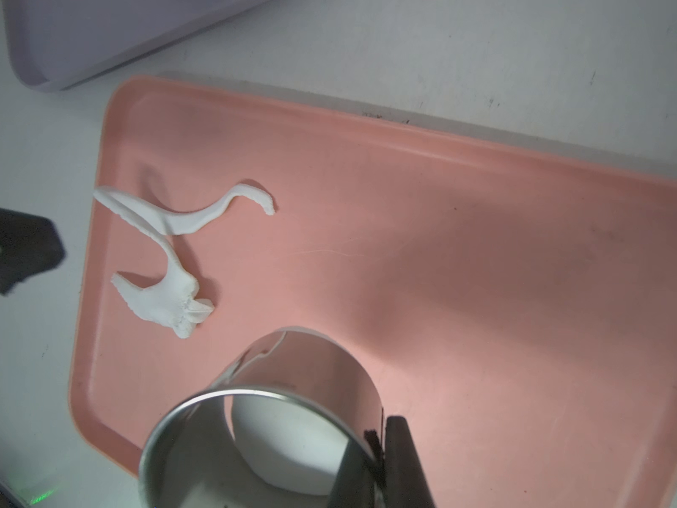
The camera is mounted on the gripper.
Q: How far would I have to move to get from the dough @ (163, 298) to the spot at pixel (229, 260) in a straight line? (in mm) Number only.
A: 59
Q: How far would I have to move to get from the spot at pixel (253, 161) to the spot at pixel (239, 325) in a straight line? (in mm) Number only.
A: 104
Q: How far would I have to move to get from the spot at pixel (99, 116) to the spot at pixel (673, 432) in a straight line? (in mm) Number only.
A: 408
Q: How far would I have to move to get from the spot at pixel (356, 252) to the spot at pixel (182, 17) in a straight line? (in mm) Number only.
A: 199
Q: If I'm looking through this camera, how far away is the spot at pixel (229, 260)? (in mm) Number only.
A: 200
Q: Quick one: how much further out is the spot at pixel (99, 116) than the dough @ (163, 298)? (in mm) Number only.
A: 33
